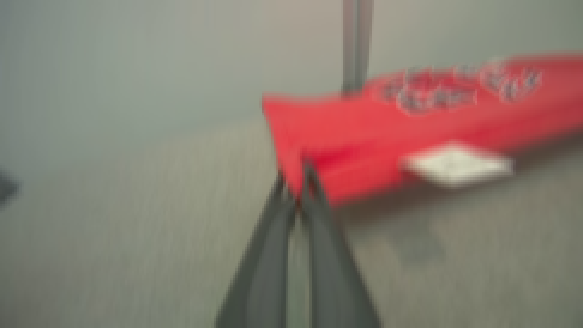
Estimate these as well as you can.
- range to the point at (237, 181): 183 mm.
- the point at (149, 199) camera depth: 184 mm.
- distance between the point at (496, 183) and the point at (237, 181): 185 mm.
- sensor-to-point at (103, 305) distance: 125 mm.
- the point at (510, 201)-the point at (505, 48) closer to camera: The point at (510, 201).
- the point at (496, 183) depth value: 142 mm.
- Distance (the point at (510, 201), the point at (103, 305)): 255 mm.
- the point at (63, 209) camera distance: 197 mm.
